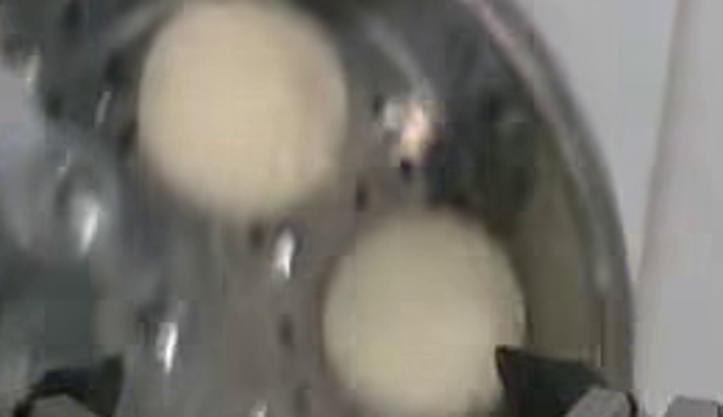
Relative to the spot at (x=493, y=290), how far back does the spot at (x=665, y=315) sit, in cm? Answer in JSON. -> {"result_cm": 25.1}
Between the spot at (x=624, y=309) and the spot at (x=198, y=118), what's the distance, in cm? Answer in JSON. -> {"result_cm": 15.6}
Can you tell me which is farther away, the spot at (x=571, y=59) or the spot at (x=624, y=309)? Answer in JSON. -> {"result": "spot at (x=571, y=59)"}
what is distance of the spot at (x=471, y=109) to the camera
(Unit: cm) Answer in JSON. -> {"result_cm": 33.7}
How distant is the spot at (x=471, y=109) from the spot at (x=665, y=315), in cm? Answer in JSON. -> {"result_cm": 29.5}
